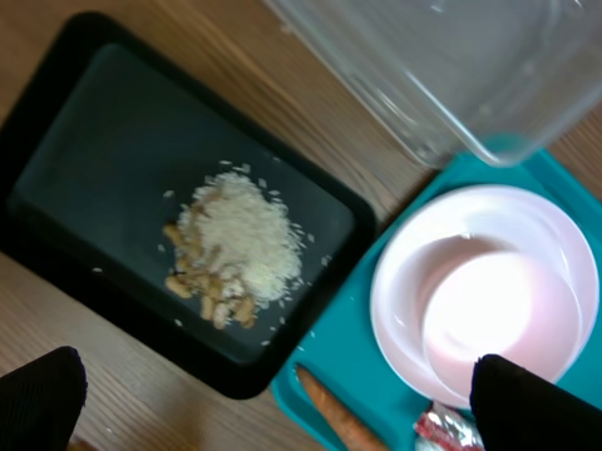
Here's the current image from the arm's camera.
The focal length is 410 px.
Moving sideways, through which edge could the black tray seen at <118, 133> leave the frame only after the longer trip: right or left?
right
Moving the black tray seen at <118, 133> away from the photo's centre by pulling: which side is the puller on, left or right?
left
